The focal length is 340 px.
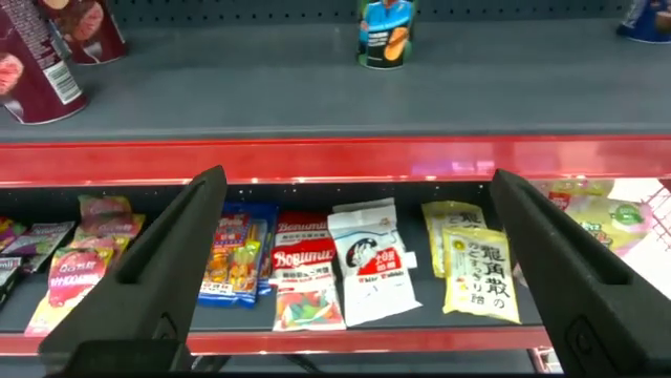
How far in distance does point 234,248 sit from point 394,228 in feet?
1.054

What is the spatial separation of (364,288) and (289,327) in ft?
0.485

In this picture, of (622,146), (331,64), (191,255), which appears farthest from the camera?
(331,64)

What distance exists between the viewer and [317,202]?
785 mm

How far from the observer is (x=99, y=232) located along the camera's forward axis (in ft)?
2.396

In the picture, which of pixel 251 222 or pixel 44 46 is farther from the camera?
pixel 251 222

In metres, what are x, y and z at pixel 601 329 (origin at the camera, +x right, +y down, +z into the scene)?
(0.059, 0.029, 0.075)

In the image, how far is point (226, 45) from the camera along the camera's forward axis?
46.7 cm

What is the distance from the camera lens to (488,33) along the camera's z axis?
0.478 metres

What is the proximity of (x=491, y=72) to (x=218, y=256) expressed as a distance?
0.552 meters

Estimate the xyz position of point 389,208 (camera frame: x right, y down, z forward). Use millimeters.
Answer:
(117, 27, 719)

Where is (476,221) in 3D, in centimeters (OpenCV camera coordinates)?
(31.0, 5.5, 74.4)

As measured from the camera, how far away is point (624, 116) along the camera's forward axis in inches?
12.39

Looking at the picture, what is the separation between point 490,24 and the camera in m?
0.502

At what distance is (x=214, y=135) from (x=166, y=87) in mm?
126

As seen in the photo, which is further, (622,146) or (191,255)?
(622,146)

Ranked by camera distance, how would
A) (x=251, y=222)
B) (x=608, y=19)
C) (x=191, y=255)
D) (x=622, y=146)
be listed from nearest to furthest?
(x=191, y=255), (x=622, y=146), (x=608, y=19), (x=251, y=222)

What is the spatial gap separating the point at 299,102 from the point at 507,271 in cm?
53.8

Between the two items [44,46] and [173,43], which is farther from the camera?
[173,43]

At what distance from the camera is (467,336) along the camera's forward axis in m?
0.610

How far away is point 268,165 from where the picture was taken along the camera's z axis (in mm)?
307

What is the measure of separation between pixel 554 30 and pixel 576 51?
2.92 inches

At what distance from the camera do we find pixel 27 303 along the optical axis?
0.640 meters
